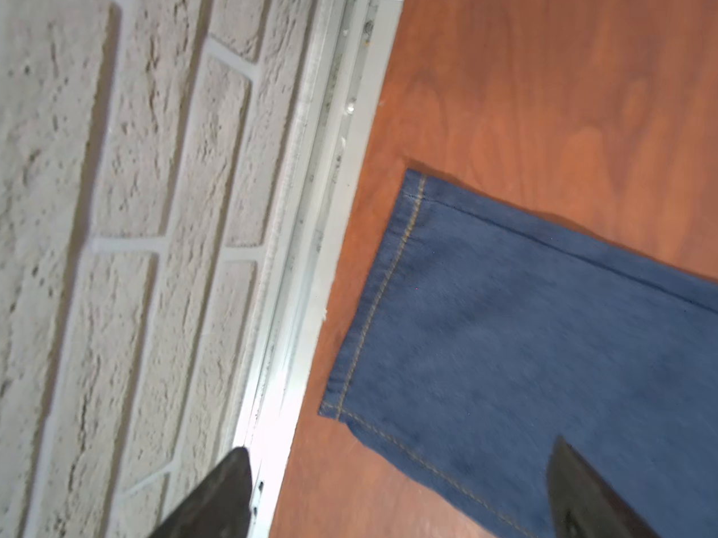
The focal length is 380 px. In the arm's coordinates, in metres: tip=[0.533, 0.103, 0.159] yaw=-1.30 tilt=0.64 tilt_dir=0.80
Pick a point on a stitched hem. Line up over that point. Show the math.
Stitched hem: pixel (397, 268)
Going straight down, the gripper lands at: (482, 349)
Gap right in the picture ~ -0.053 m
Gap up in the picture ~ 0.045 m
Picture right, in the arm's axes = (cos(yaw), sin(yaw)) = (cos(-1.30), sin(-1.30)) = (0.267, -0.964)
Picture up, in the arm's axes = (-sin(yaw), cos(yaw)) = (0.964, 0.267)
Move = gap right * picture right + gap up * picture up = -0.053 * (0.267, -0.964) + 0.045 * (0.964, 0.267) = (0.029, 0.063) m
Goal = tip + move = (0.533, 0.103) + (0.029, 0.063) = (0.562, 0.166) m
Length of the move = sqrt(0.029**2 + 0.063**2) = 0.069 m
Lined up before the move (within 0.02 m)? 0.069 >= 0.02, so no
